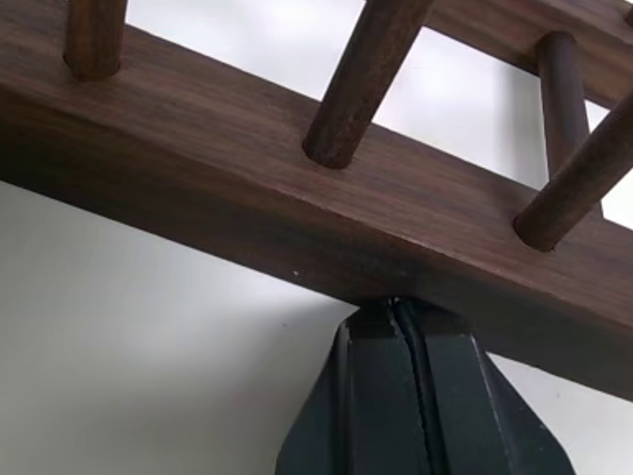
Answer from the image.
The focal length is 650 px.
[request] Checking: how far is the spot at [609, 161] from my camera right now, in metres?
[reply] 0.08 metres.
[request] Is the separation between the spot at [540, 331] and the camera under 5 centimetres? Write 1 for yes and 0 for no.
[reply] 0
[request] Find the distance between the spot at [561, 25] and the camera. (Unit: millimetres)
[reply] 166 millimetres.
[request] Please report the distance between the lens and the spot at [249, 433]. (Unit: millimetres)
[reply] 90 millimetres.
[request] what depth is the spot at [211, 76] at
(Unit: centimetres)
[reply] 9 centimetres.
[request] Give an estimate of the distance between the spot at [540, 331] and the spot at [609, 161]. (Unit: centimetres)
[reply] 3 centimetres.
